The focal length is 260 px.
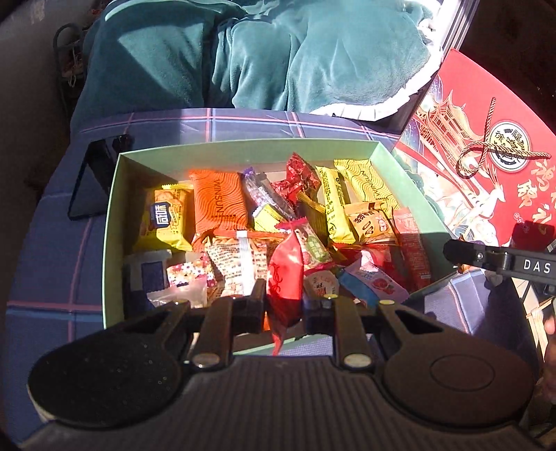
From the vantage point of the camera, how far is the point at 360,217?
0.304 meters

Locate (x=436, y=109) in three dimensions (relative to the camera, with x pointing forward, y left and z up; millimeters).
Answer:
(335, -252, 184)

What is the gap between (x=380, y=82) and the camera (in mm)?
409

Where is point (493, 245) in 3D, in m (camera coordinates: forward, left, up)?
(0.318, -0.347, -0.036)

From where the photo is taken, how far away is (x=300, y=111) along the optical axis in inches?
21.10

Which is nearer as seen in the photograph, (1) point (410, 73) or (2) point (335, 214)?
(2) point (335, 214)

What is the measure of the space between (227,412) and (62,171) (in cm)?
43.6

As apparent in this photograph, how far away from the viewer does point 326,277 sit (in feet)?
0.758

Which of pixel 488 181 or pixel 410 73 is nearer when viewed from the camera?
pixel 488 181

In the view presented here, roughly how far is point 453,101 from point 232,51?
1.501 ft

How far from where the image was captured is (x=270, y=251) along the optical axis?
0.796 feet

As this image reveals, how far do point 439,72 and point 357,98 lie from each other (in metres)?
0.181

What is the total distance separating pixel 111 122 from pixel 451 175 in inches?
23.76

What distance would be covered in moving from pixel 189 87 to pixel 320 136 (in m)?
0.280

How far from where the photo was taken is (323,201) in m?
0.349

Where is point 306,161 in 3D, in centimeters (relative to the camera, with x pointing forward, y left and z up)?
(36.9, -3.7, 9.0)

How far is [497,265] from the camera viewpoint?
12.7 centimetres

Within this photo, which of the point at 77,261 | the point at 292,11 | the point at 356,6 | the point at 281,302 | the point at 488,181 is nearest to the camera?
the point at 281,302

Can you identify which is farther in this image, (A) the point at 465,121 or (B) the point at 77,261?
(A) the point at 465,121

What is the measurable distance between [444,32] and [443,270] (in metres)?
0.481

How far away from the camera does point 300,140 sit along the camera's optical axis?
33.5cm

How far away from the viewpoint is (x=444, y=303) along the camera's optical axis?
0.286 metres

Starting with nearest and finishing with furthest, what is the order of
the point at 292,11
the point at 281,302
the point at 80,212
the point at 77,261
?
the point at 281,302 < the point at 77,261 < the point at 80,212 < the point at 292,11
